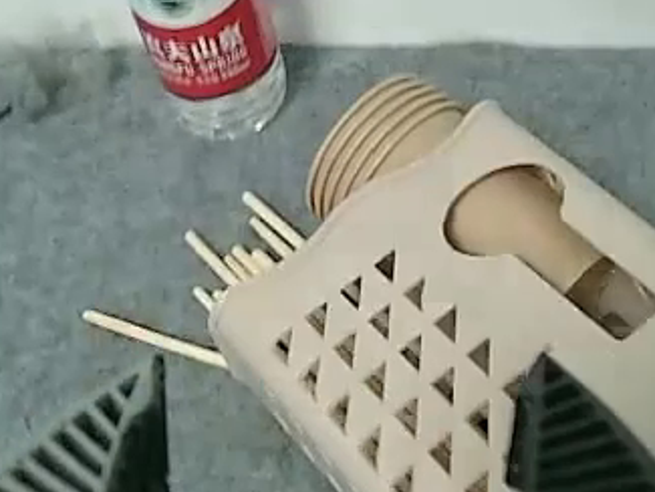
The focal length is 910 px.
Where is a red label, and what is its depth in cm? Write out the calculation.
Position in the image: (212, 59)
Endpoints: (155, 62), (270, 26)
Apparent size = √((270 - 155)² + (62 - 26)²) = 121 px
Actual size ≈ 5.7 cm
Distance from the camera = focal length · actual size / apparent size = 910 · 5.7 / 121 = 42.9 cm
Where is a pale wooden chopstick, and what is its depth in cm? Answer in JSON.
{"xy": [132, 331], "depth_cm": 40.7}
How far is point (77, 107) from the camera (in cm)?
48.7
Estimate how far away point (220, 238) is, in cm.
43.1
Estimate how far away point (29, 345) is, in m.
0.41
